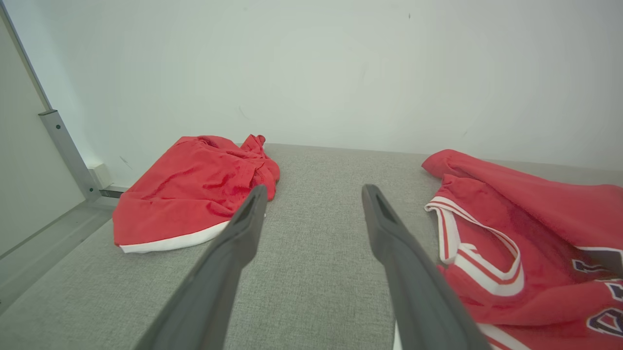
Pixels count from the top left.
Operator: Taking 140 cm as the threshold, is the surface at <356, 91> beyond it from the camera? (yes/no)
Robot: No
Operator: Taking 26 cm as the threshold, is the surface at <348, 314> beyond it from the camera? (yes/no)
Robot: No
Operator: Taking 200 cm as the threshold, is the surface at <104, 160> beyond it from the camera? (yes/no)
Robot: No
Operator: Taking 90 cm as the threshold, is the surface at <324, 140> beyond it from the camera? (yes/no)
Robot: No
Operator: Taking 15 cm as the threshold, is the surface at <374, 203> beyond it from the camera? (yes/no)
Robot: No
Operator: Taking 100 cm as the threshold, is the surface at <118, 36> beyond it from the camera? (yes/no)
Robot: No
